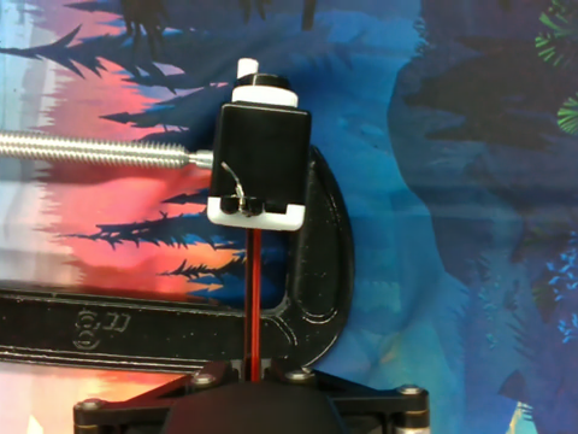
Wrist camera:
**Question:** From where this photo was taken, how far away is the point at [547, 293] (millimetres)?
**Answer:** 349 millimetres.

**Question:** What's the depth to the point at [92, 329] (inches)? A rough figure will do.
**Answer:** Roughly 12 inches.

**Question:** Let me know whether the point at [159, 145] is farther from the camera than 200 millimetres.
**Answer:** yep

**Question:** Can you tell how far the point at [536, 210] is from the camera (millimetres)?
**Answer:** Around 339 millimetres.

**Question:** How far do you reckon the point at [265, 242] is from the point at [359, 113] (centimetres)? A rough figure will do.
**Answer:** About 10 centimetres.

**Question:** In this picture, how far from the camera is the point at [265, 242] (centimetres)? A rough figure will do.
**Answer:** That's 33 centimetres.

